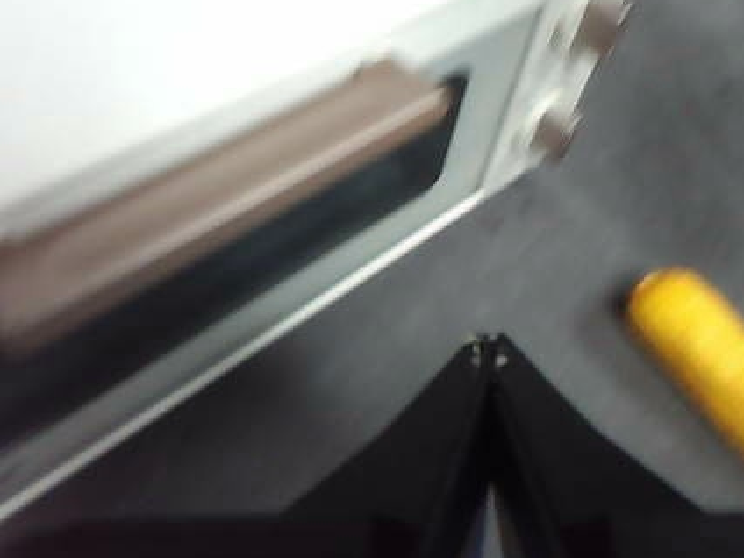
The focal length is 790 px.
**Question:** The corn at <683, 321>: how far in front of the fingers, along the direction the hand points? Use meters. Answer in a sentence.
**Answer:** Projected onto the approach axis, the distance from the fingertips to the corn at <683, 321> comes to 0.251 m.

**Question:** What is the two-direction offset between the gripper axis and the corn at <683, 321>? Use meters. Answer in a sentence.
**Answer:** Aligning the claw with the corn at <683, 321> in the end effector's frame takes 0.097 m to the right and 0.127 m down.

